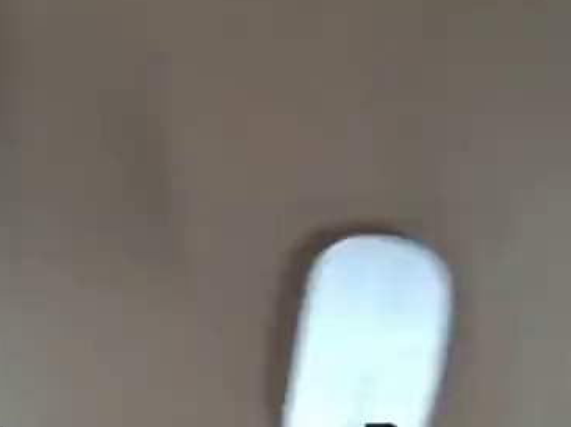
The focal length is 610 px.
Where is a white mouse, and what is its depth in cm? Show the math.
Pixel: (369, 354)
Endpoints: (295, 347), (442, 373)
Size in pixels = √((442 - 295)² + (373 - 347)²) = 149 px
Physical size ≈ 6.5 cm
Distance from the camera = focal length · physical size / size in pixels = 610 · 6.5 / 149 = 26.6 cm
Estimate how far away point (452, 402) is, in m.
0.274
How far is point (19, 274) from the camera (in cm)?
28.3
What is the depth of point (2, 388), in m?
0.290
